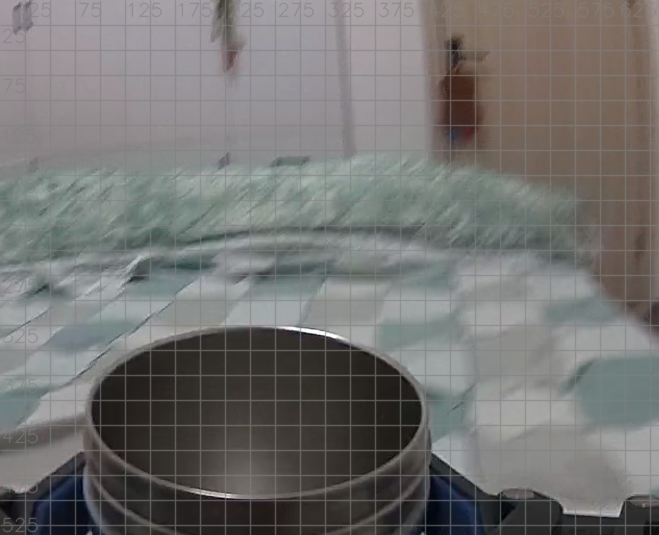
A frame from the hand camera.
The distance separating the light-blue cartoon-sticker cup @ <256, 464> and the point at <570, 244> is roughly 1.00 m.
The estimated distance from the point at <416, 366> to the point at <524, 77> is 1.88 m.
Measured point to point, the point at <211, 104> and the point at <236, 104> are 0.10 m apart.
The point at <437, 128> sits 2.16 m from the camera.
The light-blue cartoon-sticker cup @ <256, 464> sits 0.14 m from the camera.
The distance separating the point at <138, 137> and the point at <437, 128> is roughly 1.16 m.
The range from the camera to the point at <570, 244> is 1.02 m.
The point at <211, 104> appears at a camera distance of 2.18 m.
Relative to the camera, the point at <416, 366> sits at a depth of 0.55 m.
